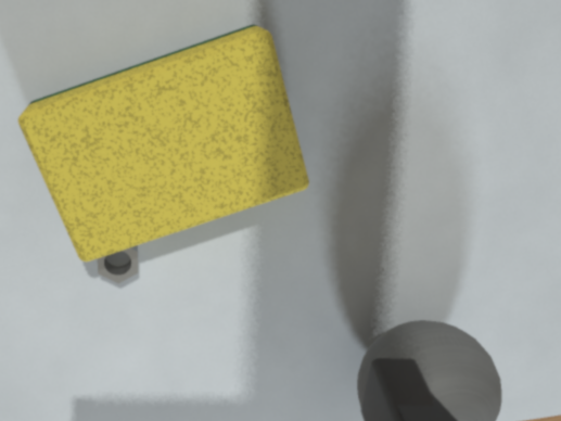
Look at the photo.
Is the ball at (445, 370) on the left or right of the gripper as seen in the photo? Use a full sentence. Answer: For alignment with the ball at (445, 370), the direction of travel is right.
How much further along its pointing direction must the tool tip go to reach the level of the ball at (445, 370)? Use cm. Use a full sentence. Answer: Along the gripper's pointing direction, the ball at (445, 370) lies ahead of the fingertips by 9.7 centimetres.
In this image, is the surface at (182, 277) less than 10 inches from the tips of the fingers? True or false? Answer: True.
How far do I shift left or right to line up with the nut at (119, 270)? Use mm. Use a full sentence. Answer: The lateral shift required before the jaws line up with the nut at (119, 270) is 27 millimetres left.
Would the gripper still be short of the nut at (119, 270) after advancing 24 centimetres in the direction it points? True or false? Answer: False.
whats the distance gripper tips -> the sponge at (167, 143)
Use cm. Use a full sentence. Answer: Measured at the fingertips, my distance to the sponge at (167, 143) is 11.8 centimetres.
